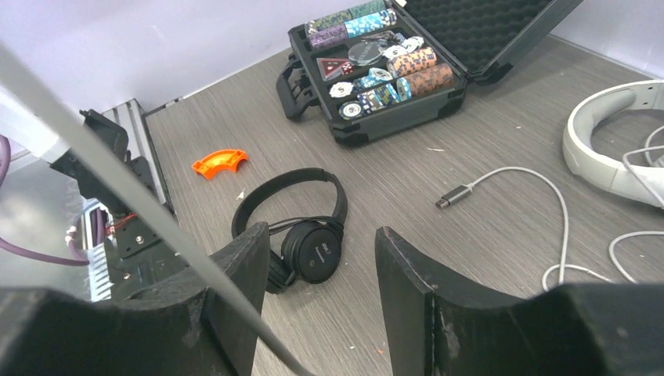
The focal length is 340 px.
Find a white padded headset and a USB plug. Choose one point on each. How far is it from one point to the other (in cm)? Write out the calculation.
White padded headset: pixel (637, 95), depth ≈ 43.4 cm
USB plug: pixel (462, 191), depth ≈ 42.7 cm
Difference across the image ≈ 26.2 cm
Depth difference = 43.4 - 42.7 = 0.7 cm
Total distance = √(difference across the image² + depth difference²) = √(26.2² + 0.7²) = 26.2 cm
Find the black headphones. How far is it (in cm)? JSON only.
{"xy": [310, 258], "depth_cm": 37.2}
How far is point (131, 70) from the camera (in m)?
0.691
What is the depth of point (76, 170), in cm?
41.8
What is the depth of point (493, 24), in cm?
50.3
